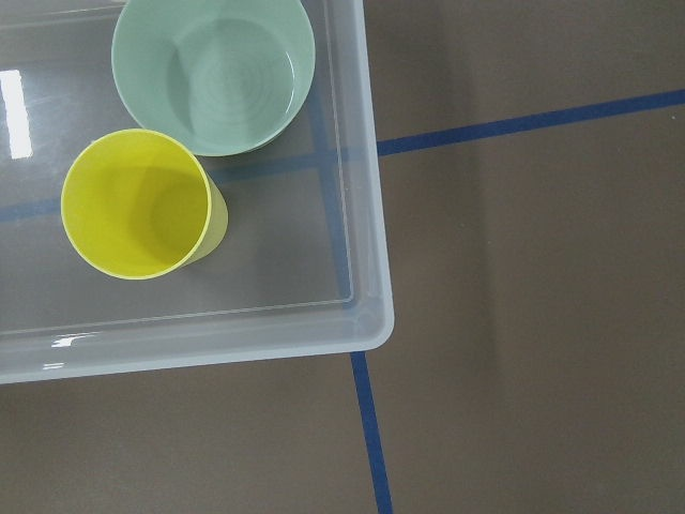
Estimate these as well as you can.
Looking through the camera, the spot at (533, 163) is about 33.6 centimeters away.
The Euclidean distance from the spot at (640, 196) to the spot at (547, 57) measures 11.4 centimeters.
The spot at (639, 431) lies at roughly 33.5 centimeters from the camera.
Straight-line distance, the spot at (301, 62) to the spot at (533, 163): 16.9 centimeters.
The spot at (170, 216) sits 33.2 centimeters from the camera.
